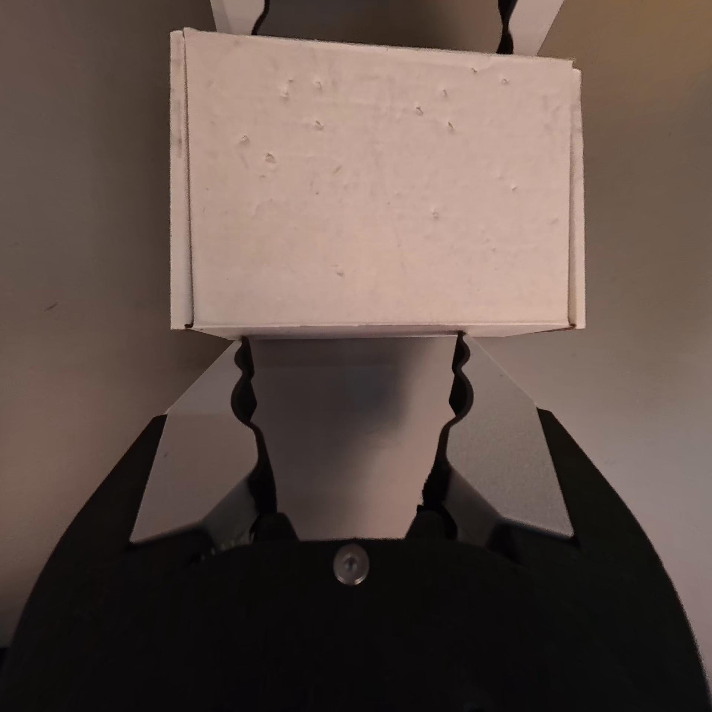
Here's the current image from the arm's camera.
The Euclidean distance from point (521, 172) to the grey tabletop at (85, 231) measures 8.0 inches.
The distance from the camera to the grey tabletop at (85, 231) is 5.9 inches.
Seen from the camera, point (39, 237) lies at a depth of 5.8 inches.
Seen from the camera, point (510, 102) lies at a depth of 4.5 inches.
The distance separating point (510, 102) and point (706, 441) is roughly 9.2 inches.
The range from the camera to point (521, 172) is 4.6 inches.
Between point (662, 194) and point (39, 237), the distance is 13.7 inches.
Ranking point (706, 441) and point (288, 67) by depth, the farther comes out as point (706, 441).
